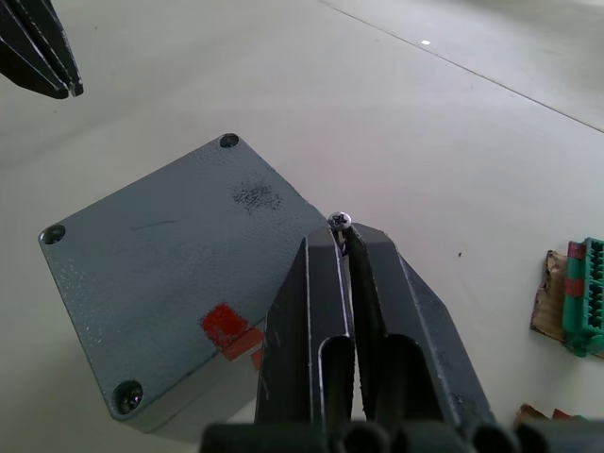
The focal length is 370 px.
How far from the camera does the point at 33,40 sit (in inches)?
5.70

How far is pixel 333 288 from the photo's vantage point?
7.4cm

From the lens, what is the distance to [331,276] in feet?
0.257

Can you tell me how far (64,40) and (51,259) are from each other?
3.84 inches

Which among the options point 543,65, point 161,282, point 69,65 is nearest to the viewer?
point 161,282

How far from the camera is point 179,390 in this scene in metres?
0.090

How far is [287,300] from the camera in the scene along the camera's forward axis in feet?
0.253

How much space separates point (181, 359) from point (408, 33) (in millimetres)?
304

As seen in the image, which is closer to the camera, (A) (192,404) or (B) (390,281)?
(B) (390,281)

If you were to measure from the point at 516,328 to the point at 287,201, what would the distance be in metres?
0.109

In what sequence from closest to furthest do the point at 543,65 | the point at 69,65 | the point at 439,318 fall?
the point at 439,318, the point at 69,65, the point at 543,65

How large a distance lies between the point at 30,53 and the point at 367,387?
0.549 ft

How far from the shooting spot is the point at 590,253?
152 millimetres

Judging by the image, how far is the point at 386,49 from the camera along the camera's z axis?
0.937 feet

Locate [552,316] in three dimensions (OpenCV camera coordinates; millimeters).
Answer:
(103, 38, 149)

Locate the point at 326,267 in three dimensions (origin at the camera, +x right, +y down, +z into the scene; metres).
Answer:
(0.005, 0.010, 0.083)

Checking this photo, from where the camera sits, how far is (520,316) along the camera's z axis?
0.500 feet

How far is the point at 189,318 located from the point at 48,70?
12.0cm

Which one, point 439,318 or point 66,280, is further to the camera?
point 66,280

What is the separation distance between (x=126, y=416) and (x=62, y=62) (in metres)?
0.139

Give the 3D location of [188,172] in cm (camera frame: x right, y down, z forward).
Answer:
(-4.0, -1.8, 12.9)

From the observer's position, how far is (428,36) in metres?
0.294

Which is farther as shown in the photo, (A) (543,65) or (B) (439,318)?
(A) (543,65)
